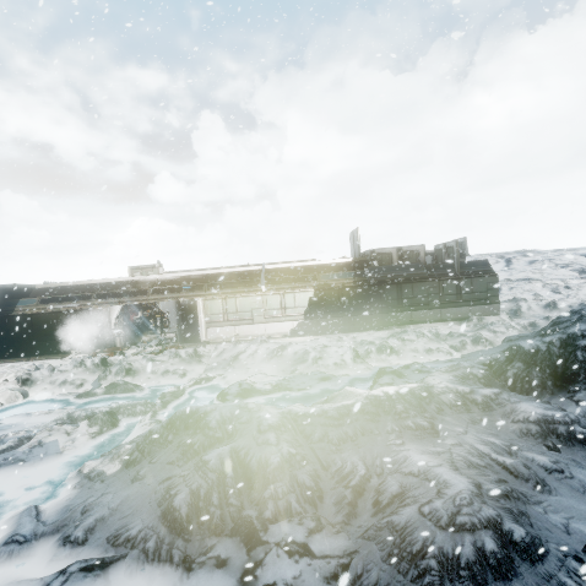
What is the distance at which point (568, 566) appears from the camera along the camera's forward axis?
17.5 ft

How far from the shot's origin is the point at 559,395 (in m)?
11.2

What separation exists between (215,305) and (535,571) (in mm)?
20653

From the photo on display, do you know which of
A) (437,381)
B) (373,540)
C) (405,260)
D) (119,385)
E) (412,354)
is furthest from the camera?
(405,260)

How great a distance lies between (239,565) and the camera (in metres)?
5.85

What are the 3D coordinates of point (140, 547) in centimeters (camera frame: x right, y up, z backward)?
(-260, -434, -640)

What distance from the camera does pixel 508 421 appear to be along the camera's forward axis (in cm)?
938

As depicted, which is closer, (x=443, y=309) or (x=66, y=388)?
(x=66, y=388)

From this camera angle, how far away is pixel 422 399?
9.70 meters

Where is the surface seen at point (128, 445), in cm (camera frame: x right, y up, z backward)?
(-415, -386, -955)

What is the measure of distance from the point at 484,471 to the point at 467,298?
18.6 meters

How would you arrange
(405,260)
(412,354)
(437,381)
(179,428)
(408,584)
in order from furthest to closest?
(405,260) → (412,354) → (437,381) → (179,428) → (408,584)

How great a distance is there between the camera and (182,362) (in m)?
20.4

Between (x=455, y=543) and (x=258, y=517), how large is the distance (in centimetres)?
304

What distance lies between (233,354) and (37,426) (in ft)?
31.3

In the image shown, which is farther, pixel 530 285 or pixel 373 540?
pixel 530 285

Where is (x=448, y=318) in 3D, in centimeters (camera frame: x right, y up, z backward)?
(945, -163, -2436)

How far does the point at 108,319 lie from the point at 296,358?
12.3 m

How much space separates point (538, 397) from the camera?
11.4 meters

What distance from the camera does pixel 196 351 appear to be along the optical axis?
21.5 meters

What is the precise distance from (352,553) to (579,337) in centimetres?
1060

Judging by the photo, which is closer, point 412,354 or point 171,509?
point 171,509

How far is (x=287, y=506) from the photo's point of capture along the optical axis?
670cm
